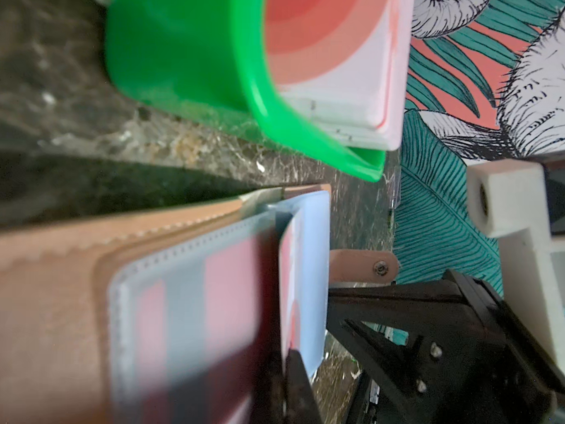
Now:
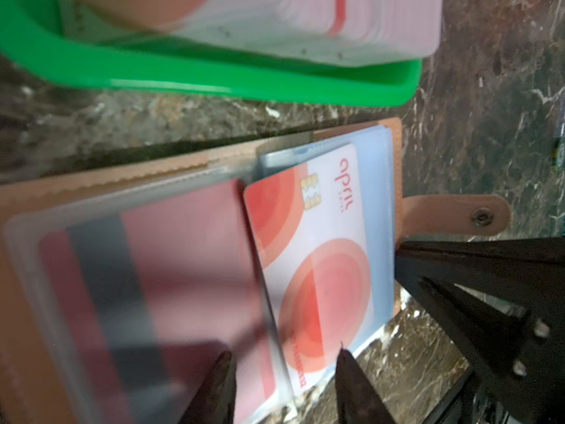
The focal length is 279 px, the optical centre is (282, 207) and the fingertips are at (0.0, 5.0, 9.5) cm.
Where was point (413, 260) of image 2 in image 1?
[339, 305]
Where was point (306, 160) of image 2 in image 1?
[294, 214]
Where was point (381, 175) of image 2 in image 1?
[324, 231]
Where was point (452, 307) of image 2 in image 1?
[367, 343]
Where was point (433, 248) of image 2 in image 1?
[353, 294]
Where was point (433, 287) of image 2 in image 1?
[353, 329]
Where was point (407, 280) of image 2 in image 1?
[333, 324]
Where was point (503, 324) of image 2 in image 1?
[400, 355]
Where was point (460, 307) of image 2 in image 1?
[371, 343]
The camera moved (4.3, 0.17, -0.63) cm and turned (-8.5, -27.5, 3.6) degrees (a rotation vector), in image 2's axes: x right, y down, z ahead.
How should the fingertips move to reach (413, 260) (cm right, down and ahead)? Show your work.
Same point in image 1: (339, 305)
Lens distortion: small
With the camera's turn undone = (339, 305) rotated by (8.5, 27.5, -3.6) degrees = (508, 269)
Shift in x = 508 - 413 = 95 px
Pixels from centre = 508 - 282 = 226 px
Depth = (focal length * move right - pixels from centre * move ahead) / shift = (279 * 4.3 - 226 * (-0.63)) / 95 = (1199.7 - (-142.38)) / 95 = 1342.08 / 95 = 14.1 cm
Right of the camera ≈ 6.6 cm
Down from the camera ≈ 2.5 cm
From the fingertips = (right, down, depth) - fingertips = (6.6, 2.5, 14.1) - (0.0, 5.0, 9.5) = (6.6, -2.5, 4.6) cm
Is that point where the fingertips would close? no
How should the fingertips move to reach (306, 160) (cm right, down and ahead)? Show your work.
Same point in image 1: (294, 214)
Lens distortion: small
With the camera's turn undone = (294, 214) rotated by (8.5, 27.5, -3.6) degrees = (443, 164)
Shift in x = 443 - 306 = 137 px
Pixels from centre = 443 - 282 = 161 px
Depth = (focal length * move right - pixels from centre * move ahead) / shift = (279 * 4.3 - 161 * (-0.63)) / 137 = (1199.7 - (-101.43)) / 137 = 1301.13 / 137 = 9.5 cm
Right of the camera = (x - centre x) * depth / focal length = (306 - 282) * 9.5 / 279 = 0.8 cm
Down from the camera = (y - centre y) * depth / focal length = (160 - 207) * 9.5 / 279 = -1.6 cm
From the fingertips = (right, down, depth) - fingertips = (0.8, -1.6, 9.5) - (0.0, 5.0, 9.5) = (0.8, -6.6, 0.0) cm
Is that point where the fingertips would close? no
